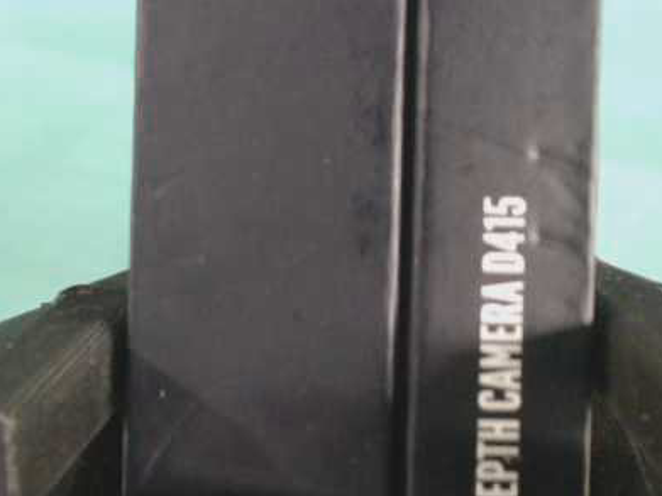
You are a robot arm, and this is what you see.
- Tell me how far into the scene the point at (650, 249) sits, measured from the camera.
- Roughly 45.4 centimeters.
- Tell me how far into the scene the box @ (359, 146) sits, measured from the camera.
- Roughly 12.0 centimeters.
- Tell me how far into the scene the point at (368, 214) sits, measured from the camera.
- Roughly 12.0 centimeters.
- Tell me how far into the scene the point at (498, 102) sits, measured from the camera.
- Roughly 12.0 centimeters.
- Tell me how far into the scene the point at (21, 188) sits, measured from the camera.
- Roughly 47.2 centimeters.
